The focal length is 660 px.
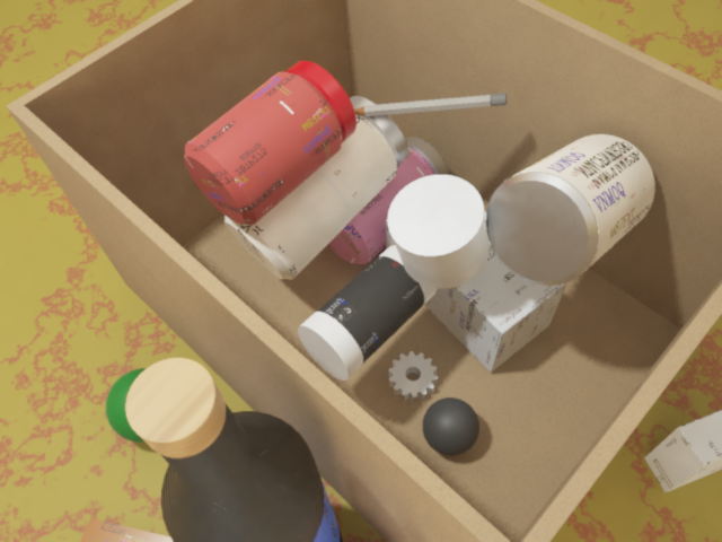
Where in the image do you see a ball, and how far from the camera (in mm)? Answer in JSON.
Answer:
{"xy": [450, 426], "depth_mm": 475}

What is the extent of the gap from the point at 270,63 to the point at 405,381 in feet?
0.956

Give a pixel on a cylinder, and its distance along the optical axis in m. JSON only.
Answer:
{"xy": [440, 230], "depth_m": 0.413}

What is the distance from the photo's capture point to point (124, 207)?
370mm

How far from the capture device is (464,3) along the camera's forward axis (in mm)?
488

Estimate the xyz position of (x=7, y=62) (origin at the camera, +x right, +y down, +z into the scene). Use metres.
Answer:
(-0.418, -0.246, 0.778)

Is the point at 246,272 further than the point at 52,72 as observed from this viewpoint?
No

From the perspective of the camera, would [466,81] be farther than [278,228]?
Yes

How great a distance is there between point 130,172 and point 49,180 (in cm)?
21.2

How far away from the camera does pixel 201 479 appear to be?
0.823ft

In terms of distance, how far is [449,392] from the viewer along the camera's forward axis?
1.745 ft

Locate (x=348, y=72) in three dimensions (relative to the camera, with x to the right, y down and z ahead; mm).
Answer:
(-13, -197, 656)

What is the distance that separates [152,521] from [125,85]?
31.9 centimetres

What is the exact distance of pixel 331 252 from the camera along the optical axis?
61.0cm

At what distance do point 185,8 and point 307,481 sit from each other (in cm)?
34.0

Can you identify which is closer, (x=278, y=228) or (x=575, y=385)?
(x=278, y=228)

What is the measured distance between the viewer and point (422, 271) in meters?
0.429

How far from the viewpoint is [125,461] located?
1.696ft

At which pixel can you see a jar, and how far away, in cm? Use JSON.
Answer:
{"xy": [326, 197], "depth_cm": 48.8}

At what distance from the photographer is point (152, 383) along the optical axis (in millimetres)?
225
